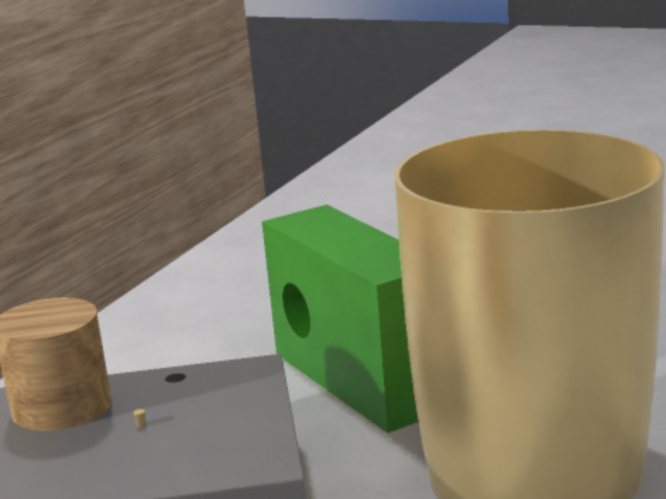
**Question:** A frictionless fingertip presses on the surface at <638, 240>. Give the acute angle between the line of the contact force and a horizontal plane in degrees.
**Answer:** 0°

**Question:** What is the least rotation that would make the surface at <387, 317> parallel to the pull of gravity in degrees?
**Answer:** 0°

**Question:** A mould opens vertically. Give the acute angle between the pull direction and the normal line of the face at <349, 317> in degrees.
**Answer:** 90°

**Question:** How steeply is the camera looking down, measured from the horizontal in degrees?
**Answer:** 21°

